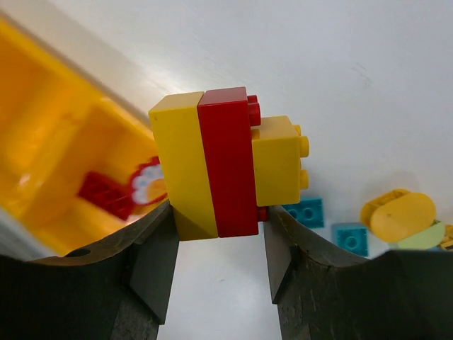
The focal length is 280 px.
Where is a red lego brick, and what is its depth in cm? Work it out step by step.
Position in the image: (100, 189)
Endpoints: (84, 182), (133, 208)
Apparent size = sqrt((133 - 84)^2 + (208 - 182)^2) = 55 px
Actual size: about 6.2 cm
Distance = focal length * actual size / apparent size = 280 * 6.2 / 55 = 31.6 cm
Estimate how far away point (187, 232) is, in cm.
12.9
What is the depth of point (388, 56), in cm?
28.4
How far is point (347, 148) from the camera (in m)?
0.293
